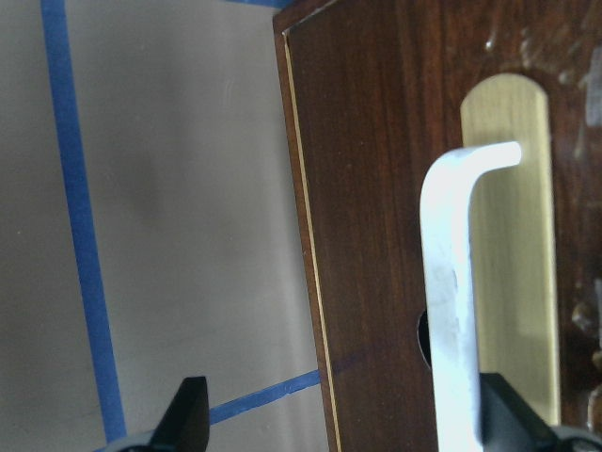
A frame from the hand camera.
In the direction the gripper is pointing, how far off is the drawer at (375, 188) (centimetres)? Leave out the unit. 5.5
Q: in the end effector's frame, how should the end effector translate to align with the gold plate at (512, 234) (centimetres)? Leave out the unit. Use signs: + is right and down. (5.5, -5.7)
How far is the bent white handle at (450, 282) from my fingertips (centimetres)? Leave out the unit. 6.0
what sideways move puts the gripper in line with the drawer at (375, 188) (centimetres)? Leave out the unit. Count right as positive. 2.1
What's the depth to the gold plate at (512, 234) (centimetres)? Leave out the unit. 14.1
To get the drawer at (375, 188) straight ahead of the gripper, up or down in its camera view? up
